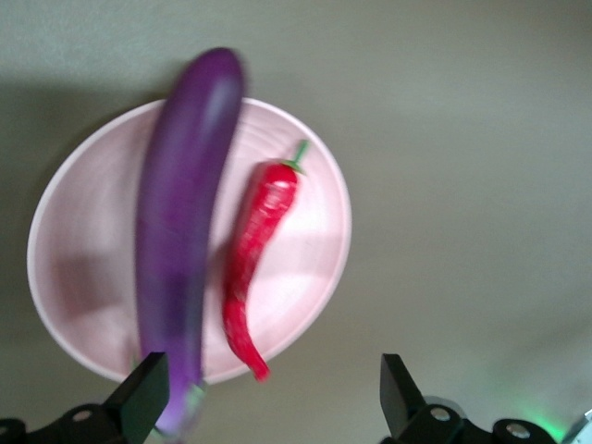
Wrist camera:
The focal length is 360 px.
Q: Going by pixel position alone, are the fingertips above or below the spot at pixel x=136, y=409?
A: above
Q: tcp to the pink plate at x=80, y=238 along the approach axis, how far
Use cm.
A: 4.2 cm
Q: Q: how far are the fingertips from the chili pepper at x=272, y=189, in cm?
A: 10.7 cm
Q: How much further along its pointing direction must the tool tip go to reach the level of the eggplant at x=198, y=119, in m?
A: 0.021 m
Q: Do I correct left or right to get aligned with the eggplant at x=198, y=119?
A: left
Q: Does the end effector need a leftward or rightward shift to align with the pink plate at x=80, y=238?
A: left
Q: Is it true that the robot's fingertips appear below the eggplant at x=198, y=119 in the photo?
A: yes
